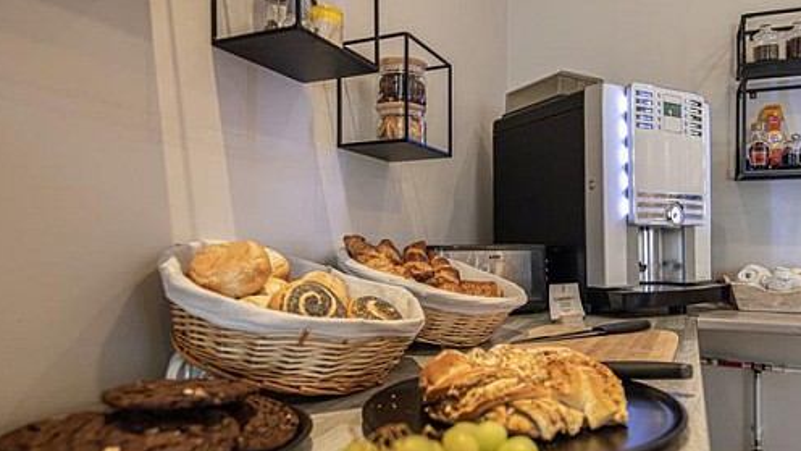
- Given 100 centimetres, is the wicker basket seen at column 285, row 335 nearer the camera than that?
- yes
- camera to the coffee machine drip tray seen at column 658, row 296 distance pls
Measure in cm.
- It's roughly 128.6 centimetres from the lens.
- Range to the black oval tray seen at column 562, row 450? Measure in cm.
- About 55.0 centimetres from the camera.
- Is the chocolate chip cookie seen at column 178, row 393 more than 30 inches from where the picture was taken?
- no
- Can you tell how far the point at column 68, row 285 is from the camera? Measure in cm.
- 69.2 centimetres.
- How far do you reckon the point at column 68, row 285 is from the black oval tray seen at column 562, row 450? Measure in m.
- I'd say 0.505 metres.
